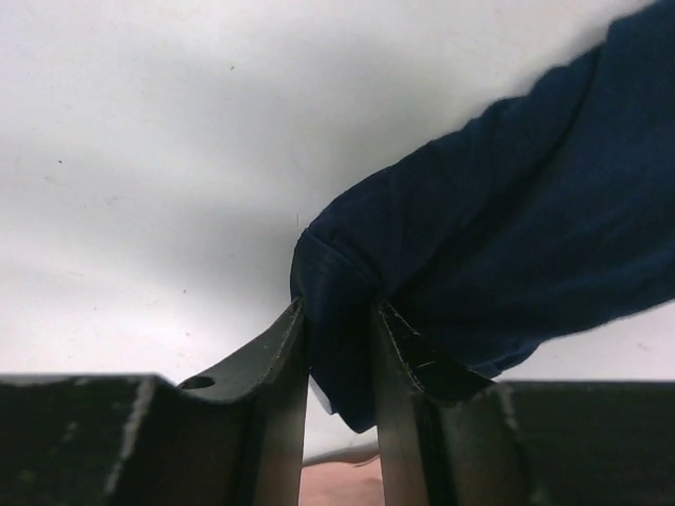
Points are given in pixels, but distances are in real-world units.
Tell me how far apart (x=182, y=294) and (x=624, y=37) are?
0.16 meters

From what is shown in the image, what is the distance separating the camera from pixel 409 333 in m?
0.10

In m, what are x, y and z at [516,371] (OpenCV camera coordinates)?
(0.079, 0.053, 0.186)

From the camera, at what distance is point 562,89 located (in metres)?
0.12

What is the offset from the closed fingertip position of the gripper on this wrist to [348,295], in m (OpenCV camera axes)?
(0.003, -0.004, -0.015)

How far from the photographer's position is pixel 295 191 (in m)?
0.14

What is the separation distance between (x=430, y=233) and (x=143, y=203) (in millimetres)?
92

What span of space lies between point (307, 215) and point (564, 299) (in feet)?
0.32

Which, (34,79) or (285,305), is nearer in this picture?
(34,79)

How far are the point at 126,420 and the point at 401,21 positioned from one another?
4.81 inches

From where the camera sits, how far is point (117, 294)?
14.3cm

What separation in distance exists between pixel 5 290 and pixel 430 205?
14.4cm

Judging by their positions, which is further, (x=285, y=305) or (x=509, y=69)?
(x=285, y=305)

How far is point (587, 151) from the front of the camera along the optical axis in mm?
128

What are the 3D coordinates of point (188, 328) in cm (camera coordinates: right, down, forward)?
(-5.7, 2.7, 15.2)

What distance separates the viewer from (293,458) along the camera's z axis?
9.9cm

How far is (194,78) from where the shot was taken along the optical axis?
117mm

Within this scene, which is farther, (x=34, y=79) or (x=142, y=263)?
(x=142, y=263)

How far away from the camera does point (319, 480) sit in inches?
7.47

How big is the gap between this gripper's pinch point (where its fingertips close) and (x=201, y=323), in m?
0.05

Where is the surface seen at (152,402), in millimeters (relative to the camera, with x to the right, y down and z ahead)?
(-16, 12, 35)

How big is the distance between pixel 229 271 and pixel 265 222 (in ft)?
0.07

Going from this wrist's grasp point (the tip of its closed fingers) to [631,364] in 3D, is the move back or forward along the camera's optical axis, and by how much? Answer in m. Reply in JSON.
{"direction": "forward", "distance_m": 0.045}

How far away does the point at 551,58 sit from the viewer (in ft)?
0.42

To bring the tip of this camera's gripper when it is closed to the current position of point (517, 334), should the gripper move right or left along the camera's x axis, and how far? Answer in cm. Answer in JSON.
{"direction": "right", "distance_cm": 6.6}
